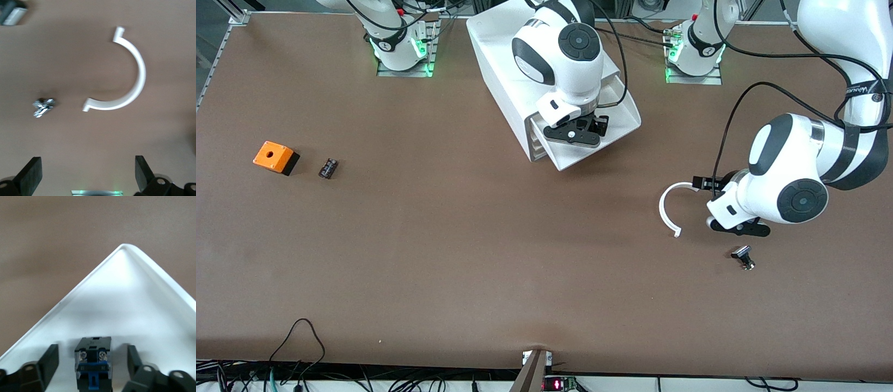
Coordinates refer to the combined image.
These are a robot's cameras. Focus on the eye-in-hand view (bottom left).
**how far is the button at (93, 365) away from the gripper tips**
3.7 cm.

